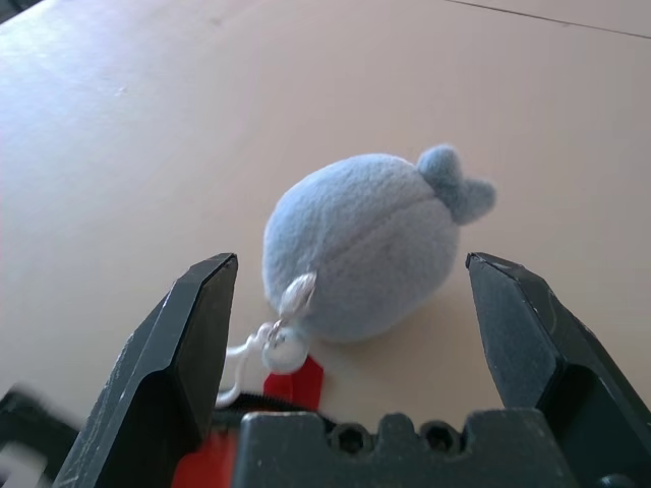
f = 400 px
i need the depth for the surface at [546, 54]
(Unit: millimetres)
273 mm
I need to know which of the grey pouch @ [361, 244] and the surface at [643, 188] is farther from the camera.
the surface at [643, 188]
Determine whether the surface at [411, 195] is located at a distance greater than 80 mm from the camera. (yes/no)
yes
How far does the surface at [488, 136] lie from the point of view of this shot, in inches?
9.5 in
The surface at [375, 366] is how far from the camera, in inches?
6.9 in
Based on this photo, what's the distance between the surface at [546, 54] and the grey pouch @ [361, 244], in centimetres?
23.8 cm
